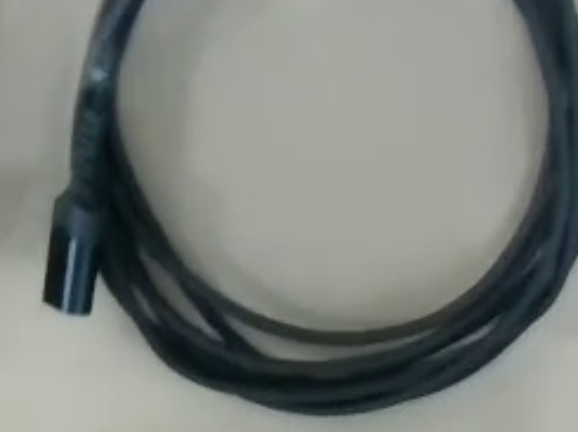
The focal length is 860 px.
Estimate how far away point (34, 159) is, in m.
0.251
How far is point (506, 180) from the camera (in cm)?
25.1
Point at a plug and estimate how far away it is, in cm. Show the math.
Pixel: (71, 275)
Endpoints: (67, 312), (81, 199)
Apparent size = √((81 - 67)² + (312 - 199)²) = 114 px
Real size ≈ 3.1 cm
Distance = focal length · real size / apparent size = 860 · 3.1 / 114 = 23.4 cm
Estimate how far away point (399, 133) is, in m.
0.248
